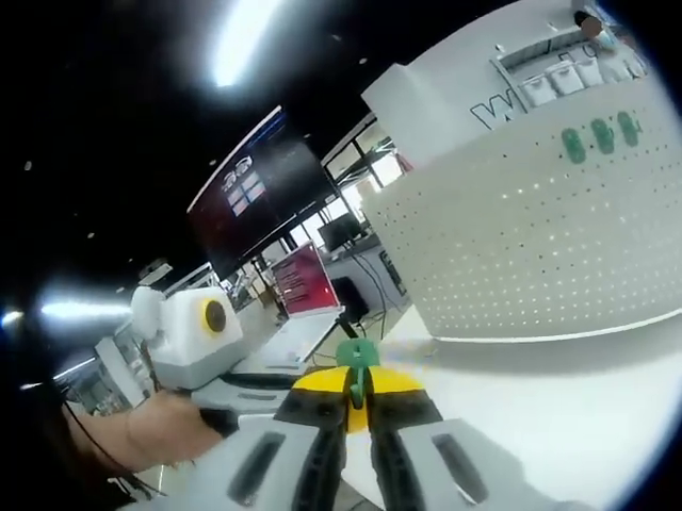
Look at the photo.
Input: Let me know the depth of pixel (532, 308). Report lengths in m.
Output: About 0.291 m
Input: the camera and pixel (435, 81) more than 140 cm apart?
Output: Yes
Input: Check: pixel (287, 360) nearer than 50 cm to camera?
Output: No
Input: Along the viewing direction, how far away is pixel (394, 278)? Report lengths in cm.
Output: About 247.0 cm
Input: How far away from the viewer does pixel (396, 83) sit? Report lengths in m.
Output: About 2.122 m
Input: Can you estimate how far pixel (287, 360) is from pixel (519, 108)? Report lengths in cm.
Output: About 289.7 cm
